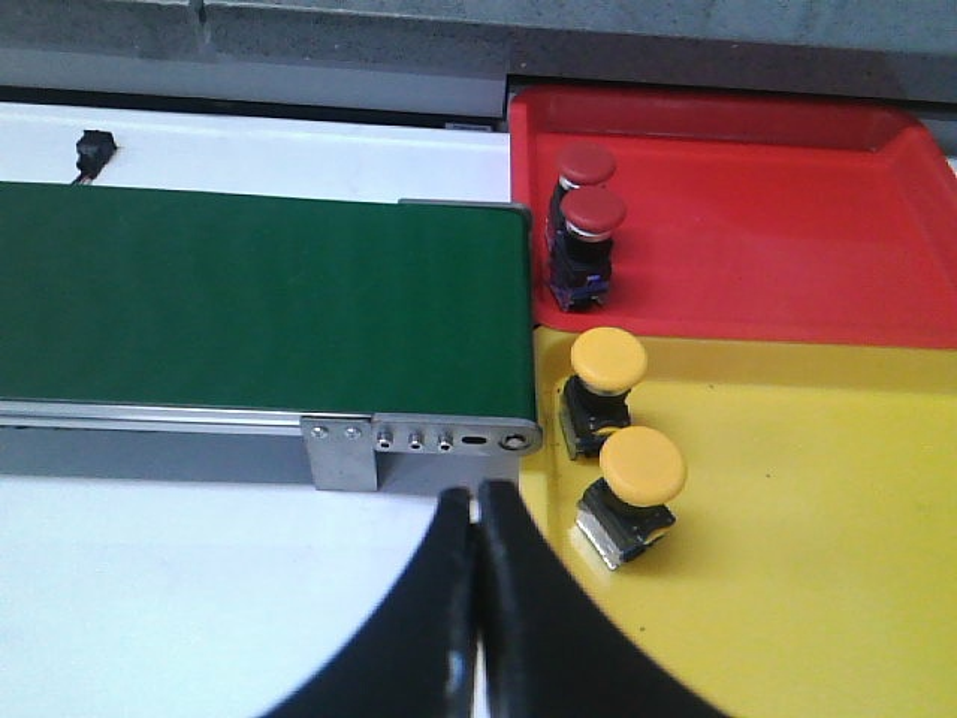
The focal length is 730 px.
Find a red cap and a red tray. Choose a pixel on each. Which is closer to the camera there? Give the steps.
Red cap: at (586, 163), depth: about 44.8 cm
Red tray: at (788, 220), depth: about 53.7 cm
Depths: 44.8 < 53.7
Closer to the camera: red cap
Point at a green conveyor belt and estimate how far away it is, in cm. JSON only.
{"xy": [147, 298], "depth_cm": 37.8}
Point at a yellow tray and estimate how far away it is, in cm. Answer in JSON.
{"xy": [796, 594], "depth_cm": 36.3}
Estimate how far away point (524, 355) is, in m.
0.368
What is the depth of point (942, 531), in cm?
38.8
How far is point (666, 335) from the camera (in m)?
0.426
